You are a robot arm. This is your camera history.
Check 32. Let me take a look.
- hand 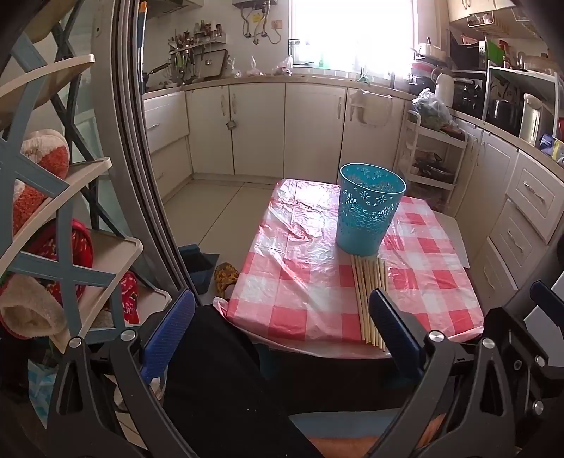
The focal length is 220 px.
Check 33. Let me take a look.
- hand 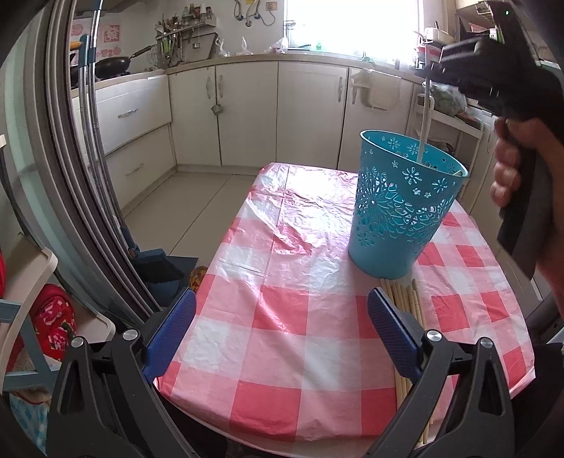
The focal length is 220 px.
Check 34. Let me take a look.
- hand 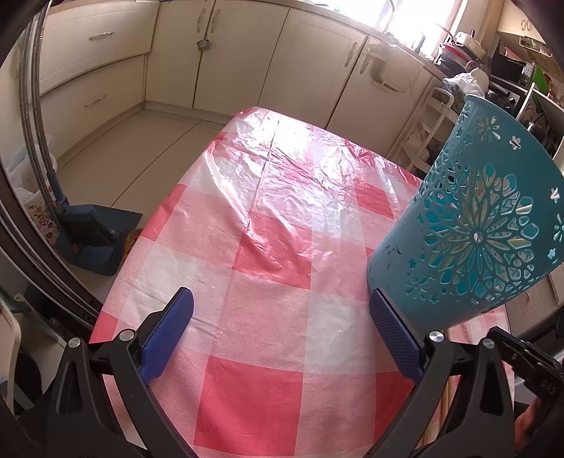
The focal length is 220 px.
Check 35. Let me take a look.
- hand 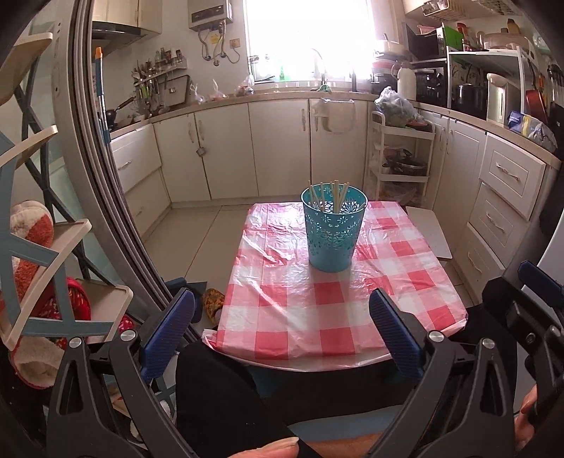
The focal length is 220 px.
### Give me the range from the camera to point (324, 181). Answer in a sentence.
It's roughly 1429 millimeters from the lens.

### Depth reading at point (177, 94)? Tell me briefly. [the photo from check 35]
Approximately 1428 millimeters.

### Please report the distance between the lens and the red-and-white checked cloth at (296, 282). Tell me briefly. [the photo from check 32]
Maybe 371 millimeters.

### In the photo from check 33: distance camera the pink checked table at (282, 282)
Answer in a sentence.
The pink checked table at (282, 282) sits about 246 millimeters away.

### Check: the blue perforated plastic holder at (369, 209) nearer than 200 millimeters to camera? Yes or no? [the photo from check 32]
No

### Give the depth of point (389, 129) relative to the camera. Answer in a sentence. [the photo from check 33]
Its depth is about 996 millimeters.

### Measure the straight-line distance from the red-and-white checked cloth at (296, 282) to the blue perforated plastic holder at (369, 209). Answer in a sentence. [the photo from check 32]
That's roughly 179 millimeters.

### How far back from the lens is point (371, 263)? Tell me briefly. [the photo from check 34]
Depth: 168 millimeters.

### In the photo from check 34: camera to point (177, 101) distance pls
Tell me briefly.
Approximately 997 millimeters.

